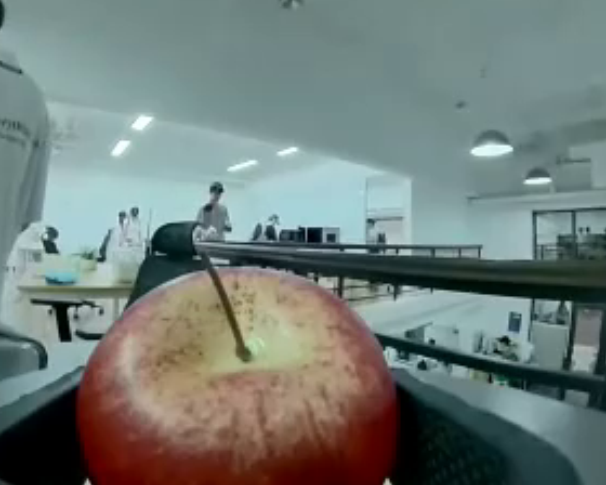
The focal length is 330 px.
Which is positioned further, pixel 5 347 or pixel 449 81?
pixel 449 81

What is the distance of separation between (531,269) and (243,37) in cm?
334.3

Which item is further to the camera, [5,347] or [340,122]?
[340,122]

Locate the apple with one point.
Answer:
[236,421]

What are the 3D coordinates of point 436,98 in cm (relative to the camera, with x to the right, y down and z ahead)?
(203.0, -207.5, 451.3)

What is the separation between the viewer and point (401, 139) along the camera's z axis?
4696 millimetres

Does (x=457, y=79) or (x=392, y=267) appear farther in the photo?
(x=457, y=79)

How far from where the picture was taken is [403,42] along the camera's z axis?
3.426 meters

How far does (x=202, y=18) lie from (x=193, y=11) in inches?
4.22

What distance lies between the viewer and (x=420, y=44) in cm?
343.1

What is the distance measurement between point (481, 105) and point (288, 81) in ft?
10.145

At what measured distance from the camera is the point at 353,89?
3938mm

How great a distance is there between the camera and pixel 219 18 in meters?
2.750

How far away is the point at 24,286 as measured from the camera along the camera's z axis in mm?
1268

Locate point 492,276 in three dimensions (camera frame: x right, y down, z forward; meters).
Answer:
(0.421, 0.079, 0.700)

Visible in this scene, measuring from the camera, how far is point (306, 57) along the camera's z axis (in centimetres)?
343.1

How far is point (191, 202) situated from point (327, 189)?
8.512ft

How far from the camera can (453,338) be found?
6.926 m
